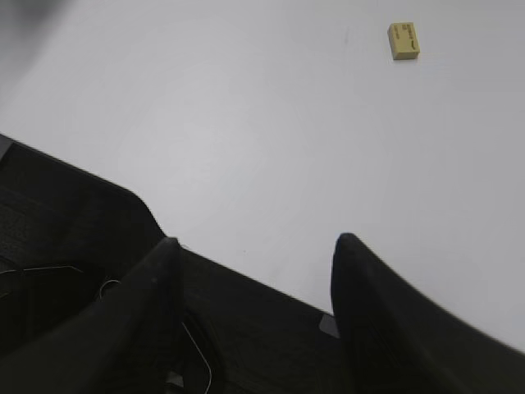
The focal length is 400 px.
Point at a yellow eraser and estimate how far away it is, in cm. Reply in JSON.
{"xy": [404, 44], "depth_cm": 36.1}
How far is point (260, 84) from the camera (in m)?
0.356
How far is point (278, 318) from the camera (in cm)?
98.7
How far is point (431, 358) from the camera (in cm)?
6.3
